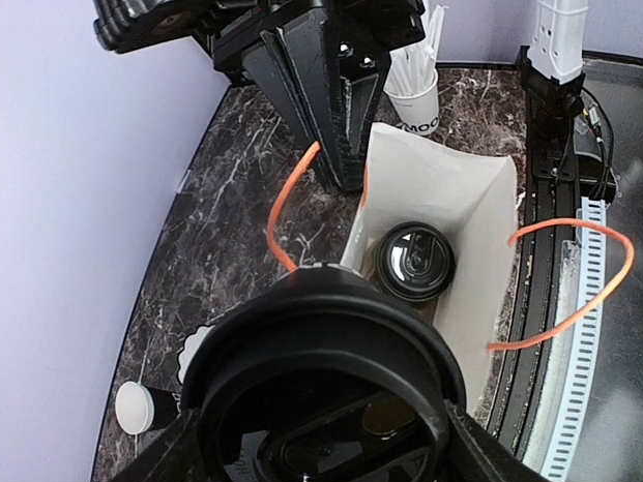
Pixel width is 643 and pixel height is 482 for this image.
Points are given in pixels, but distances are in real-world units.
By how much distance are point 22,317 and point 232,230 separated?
45.7 cm

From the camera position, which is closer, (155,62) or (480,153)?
(480,153)

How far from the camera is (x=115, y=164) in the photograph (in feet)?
2.125

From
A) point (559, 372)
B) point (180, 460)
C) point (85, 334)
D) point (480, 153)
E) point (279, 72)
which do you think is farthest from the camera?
point (85, 334)

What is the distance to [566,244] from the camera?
409mm

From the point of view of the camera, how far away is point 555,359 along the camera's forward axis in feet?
1.206

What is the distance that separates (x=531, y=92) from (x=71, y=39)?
800mm

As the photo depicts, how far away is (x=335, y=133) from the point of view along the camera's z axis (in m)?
0.146

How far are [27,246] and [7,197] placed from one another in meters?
0.100

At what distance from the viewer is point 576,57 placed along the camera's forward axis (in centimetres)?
31.2

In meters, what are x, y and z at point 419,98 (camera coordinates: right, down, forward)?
(0.145, -0.208, 0.479)

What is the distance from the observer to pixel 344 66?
0.519ft

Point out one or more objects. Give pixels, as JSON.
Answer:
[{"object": "takeout coffee", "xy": [415, 263]}]

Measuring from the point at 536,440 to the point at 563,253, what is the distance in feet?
0.812

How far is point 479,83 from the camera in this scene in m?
0.565

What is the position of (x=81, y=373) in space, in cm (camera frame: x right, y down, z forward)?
(-51.5, 28.6, 60.5)

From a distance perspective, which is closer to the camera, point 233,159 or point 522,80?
point 522,80

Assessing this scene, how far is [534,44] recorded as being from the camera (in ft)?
1.126
